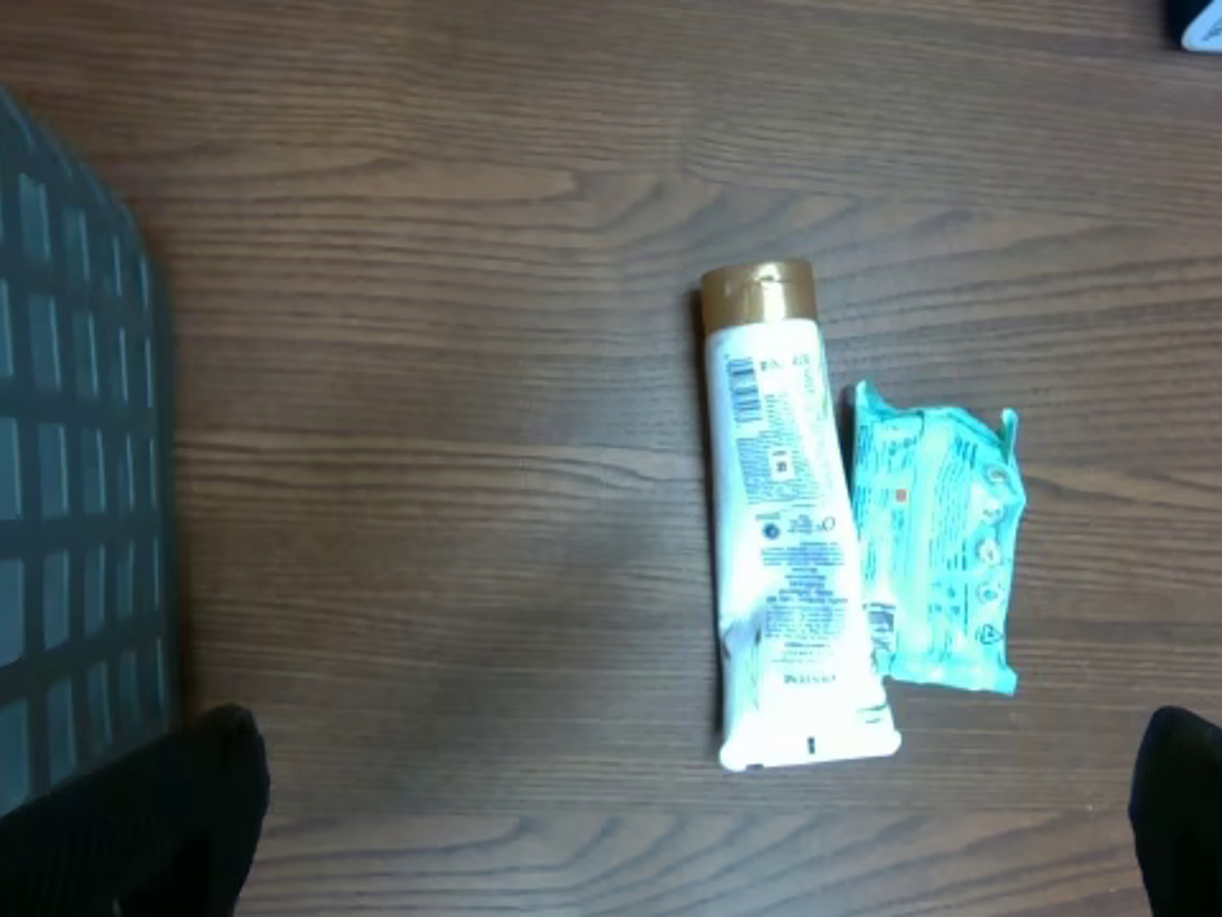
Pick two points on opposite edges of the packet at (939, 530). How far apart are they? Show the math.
Physical size ~ 11.8 cm
Edge pixels: (939, 408), (939, 683)
Size in the image = 683 - 408 = 275 px
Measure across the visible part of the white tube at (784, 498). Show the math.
Physical size ~ 20.7 cm
Edge pixels: (761, 263), (811, 760)
Size in the image = sqrt((811 - 761)**2 + (760 - 263)**2) = 500 px
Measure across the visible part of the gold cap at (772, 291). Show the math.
Physical size ~ 4.4 cm
Edge pixels: (705, 302), (813, 286)
Size in the image = sqrt((813 - 705)**2 + (302 - 286)**2) = 109 px
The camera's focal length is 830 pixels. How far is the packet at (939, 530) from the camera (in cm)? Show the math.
Distance = focal length * physical size / size in the image = 830 * 11.8 / 275 = 35.6 cm
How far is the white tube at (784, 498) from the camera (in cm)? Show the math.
Distance = focal length * physical size / size in the image = 830 * 20.7 / 500 = 34.4 cm
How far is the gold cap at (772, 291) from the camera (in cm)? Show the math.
Distance = focal length * physical size / size in the image = 830 * 4.4 / 109 = 33.5 cm
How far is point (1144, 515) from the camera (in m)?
0.395
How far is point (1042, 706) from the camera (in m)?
0.386
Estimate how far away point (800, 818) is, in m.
0.371
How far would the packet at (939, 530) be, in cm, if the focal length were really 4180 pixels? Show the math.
Distance = focal length * physical size / size in the image = 4180 * 11.8 / 275 = 179.4 cm
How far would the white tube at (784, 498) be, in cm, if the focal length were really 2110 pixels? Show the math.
Distance = focal length * physical size / size in the image = 2110 * 20.7 / 500 = 87.4 cm
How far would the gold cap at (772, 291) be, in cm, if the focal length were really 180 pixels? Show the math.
Distance = focal length * physical size / size in the image = 180 * 4.4 / 109 = 7.3 cm
